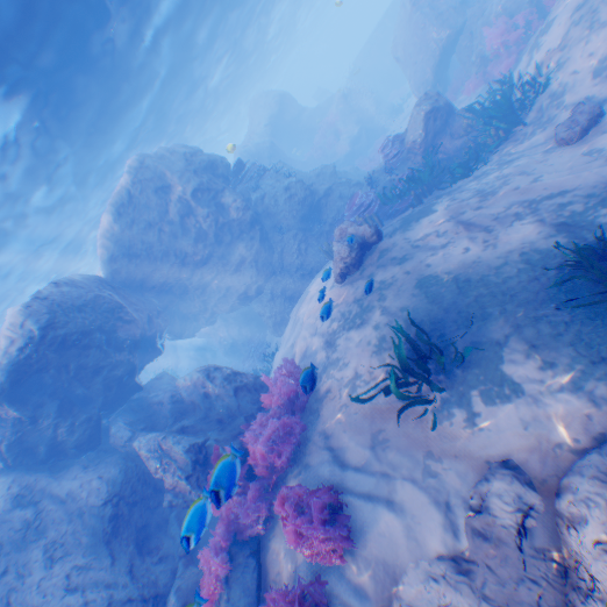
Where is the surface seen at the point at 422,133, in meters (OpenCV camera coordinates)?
(4.38, -6.30, 13.38)

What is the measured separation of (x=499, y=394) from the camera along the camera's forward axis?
18.4ft

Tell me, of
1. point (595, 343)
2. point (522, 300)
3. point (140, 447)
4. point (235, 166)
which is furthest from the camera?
point (235, 166)

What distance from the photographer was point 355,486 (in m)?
6.04

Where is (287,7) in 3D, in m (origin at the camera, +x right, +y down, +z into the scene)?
(-1.43, -26.76, 32.19)

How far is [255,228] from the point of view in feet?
51.9

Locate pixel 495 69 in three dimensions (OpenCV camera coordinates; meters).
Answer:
(8.29, -10.14, 15.54)

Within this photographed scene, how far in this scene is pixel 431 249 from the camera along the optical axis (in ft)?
26.9

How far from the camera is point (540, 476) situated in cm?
487

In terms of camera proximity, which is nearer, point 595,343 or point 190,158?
point 595,343

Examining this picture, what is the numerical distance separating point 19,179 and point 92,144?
4.38 m

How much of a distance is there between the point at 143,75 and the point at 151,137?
286 inches

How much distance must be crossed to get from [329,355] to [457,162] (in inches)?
345

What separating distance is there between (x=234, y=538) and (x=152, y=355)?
28.4 ft

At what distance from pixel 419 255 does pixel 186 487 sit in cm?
730

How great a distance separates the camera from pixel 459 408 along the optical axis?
5.86 m

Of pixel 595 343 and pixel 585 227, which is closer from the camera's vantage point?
pixel 595 343

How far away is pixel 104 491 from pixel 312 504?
5.83 meters

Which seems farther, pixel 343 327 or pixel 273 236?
pixel 273 236

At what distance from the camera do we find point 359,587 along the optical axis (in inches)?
211

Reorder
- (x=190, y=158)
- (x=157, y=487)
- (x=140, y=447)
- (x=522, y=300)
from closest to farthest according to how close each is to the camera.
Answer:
(x=522, y=300) → (x=140, y=447) → (x=157, y=487) → (x=190, y=158)

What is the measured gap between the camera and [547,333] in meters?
5.65

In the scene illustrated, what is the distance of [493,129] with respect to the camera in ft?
38.9
